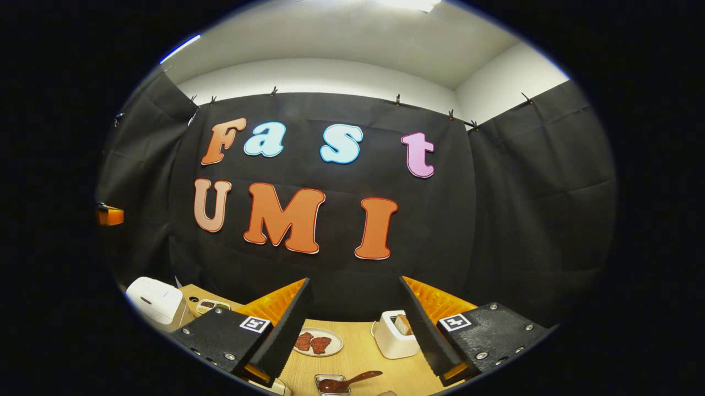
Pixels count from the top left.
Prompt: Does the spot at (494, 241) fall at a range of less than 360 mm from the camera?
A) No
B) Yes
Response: A

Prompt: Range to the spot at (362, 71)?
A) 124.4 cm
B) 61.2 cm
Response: A

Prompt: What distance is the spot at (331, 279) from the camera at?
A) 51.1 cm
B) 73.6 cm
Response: B

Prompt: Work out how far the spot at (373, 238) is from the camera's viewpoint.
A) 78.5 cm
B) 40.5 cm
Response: A

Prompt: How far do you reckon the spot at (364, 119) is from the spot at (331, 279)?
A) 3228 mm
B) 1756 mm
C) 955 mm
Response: C

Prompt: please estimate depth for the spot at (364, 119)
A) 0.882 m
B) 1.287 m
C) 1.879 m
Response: A

